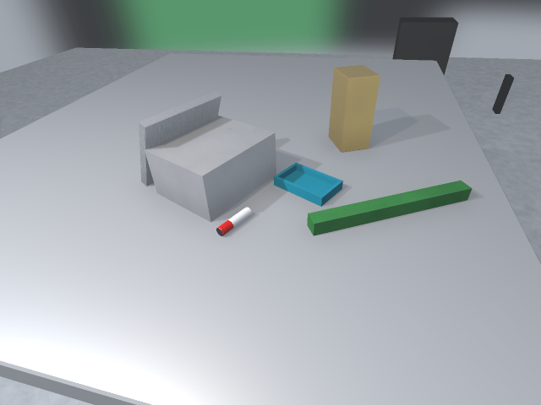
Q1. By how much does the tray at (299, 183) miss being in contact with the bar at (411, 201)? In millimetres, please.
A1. 25 mm

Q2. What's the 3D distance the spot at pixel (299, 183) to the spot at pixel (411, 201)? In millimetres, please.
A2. 128 mm

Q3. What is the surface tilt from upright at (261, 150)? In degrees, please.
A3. 0°

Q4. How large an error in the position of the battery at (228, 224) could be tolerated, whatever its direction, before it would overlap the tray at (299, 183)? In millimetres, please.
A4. 60 mm

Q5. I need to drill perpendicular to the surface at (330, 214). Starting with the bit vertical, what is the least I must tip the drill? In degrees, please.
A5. 0°

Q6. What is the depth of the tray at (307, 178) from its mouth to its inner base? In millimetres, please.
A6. 8 mm

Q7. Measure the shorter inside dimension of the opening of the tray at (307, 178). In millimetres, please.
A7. 37 mm

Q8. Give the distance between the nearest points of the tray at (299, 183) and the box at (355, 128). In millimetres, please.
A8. 77 mm

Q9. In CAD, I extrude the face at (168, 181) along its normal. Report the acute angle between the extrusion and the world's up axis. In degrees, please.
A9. 90°

